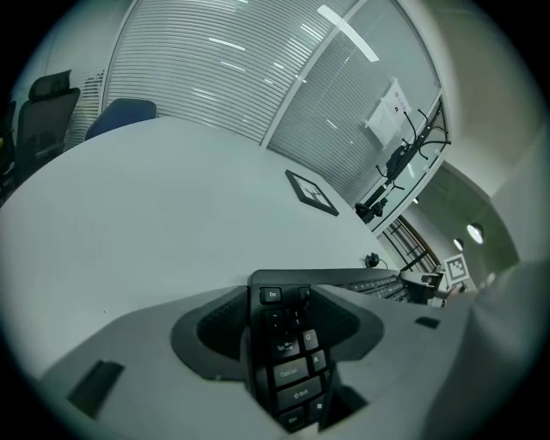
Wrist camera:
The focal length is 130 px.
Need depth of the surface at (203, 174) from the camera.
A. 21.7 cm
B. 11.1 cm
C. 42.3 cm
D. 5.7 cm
A.
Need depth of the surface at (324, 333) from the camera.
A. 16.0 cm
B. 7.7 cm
B.
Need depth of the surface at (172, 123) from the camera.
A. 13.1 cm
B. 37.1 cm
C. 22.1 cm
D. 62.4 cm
B.
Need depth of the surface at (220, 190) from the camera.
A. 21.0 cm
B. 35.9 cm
A.
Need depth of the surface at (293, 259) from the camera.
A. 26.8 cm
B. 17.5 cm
B.
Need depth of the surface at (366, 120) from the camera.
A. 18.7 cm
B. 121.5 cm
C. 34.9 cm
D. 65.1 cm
D.
